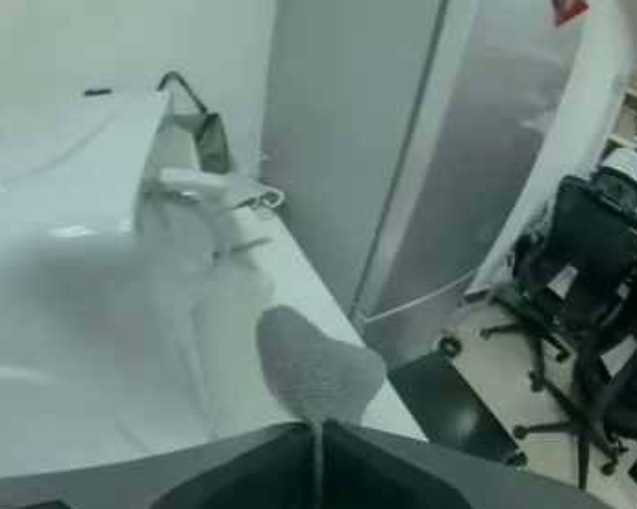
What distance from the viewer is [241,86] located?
870 mm

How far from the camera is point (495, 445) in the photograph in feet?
1.949

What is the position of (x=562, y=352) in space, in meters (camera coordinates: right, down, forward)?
(2.032, 0.777, 1.821)

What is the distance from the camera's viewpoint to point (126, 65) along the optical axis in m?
0.673

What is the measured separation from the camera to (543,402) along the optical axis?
1498mm

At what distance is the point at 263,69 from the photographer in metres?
0.865

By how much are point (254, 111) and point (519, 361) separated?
228.8 cm

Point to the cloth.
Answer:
(319, 361)

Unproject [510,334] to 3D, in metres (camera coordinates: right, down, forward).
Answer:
(1.524, 0.609, 1.922)

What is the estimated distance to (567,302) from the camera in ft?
4.456

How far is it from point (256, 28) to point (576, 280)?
1.977 m

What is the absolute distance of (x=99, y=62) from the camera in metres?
0.625

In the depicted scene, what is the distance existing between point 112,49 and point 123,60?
49 millimetres

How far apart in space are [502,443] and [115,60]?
156.9cm

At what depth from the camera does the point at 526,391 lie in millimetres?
1558
